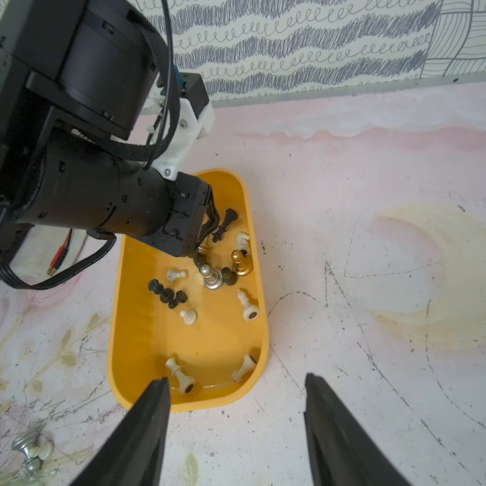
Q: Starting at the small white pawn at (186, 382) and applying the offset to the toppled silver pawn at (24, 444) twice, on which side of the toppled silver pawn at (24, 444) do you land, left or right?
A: left
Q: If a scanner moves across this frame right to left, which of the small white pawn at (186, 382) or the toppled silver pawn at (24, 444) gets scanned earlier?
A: the small white pawn
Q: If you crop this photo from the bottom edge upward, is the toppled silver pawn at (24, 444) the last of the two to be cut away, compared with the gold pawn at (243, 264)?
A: no
